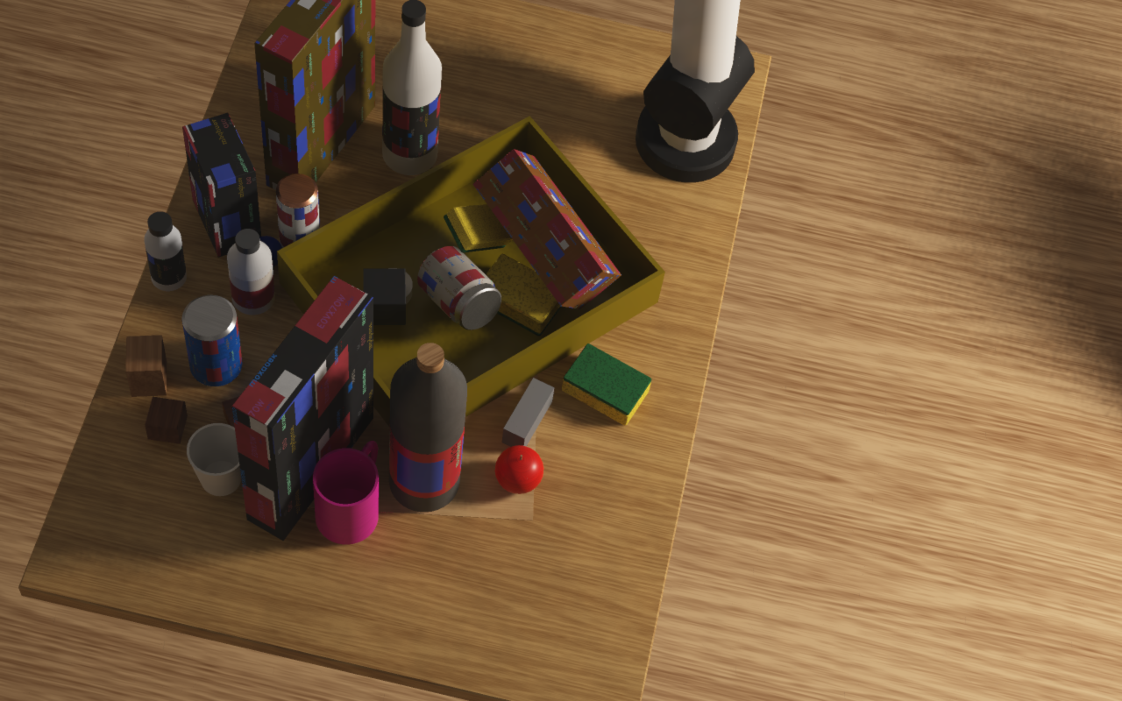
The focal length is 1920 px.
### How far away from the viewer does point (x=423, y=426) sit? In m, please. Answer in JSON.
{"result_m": 2.17}

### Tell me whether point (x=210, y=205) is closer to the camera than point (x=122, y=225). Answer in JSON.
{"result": true}

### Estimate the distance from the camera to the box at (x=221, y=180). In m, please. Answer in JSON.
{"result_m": 2.39}

